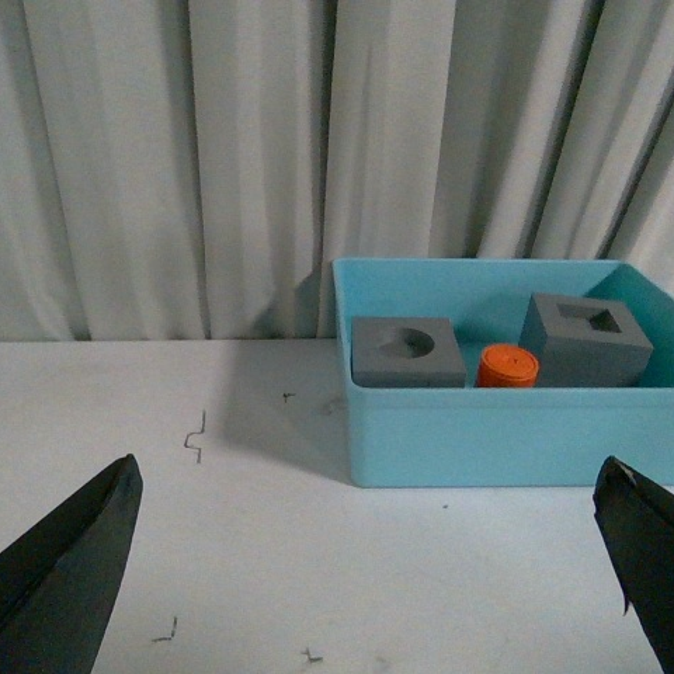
gripper advance to level with the box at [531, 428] ... 0.247 meters
the cylinder z-depth ... 0.463 meters
the box lateral offset from jaws ... right: 0.157 meters
the round-hole cube from gripper fingertips ... 0.383 meters
